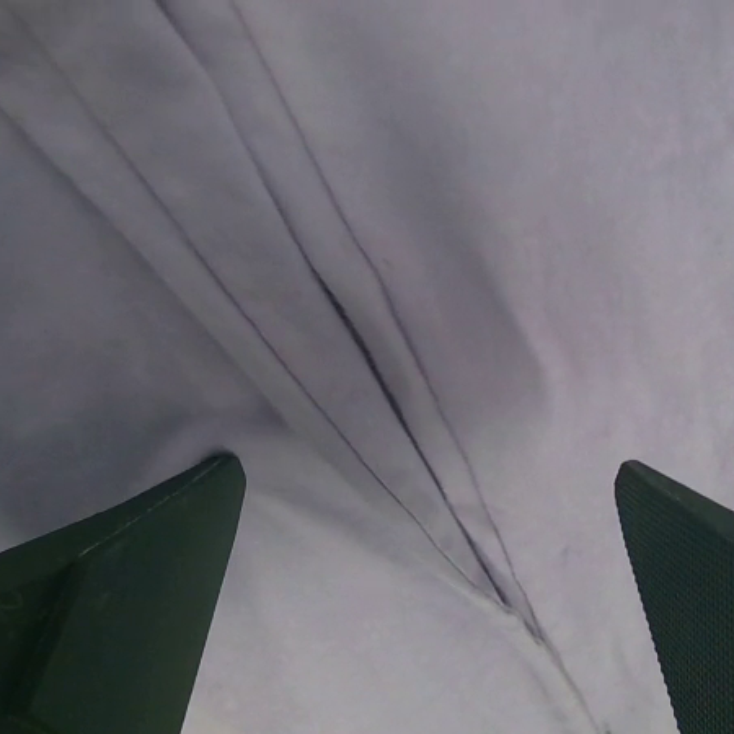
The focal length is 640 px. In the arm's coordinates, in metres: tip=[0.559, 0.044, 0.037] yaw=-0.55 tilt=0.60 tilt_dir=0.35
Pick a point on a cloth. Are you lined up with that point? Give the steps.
Cloth: pixel (439, 260)
Spot straight below the gripper: (394, 437)
Offset right in the image ≈ 0.012 m
Offset up in the image ≈ 0.045 m
Image right, in the arm's axes = (cos(yaw), sin(yaw)) = (cos(-0.55), sin(-0.55)) = (0.853, -0.523)
Image up, in the arm's axes = (-sin(yaw), cos(yaw)) = (0.523, 0.853)
Move = offset right × image right + offset up × image up = 0.012 × (0.853, -0.523) + 0.045 × (0.523, 0.853) = (0.034, 0.032) m
Target = tip + move = (0.559, 0.044) + (0.034, 0.032) = (0.593, 0.076) m
Length of the move = √(0.034² + 0.032²) = 0.047 m
Lined up (within 0.02 m)? 0.047 ≥ 0.02, so no
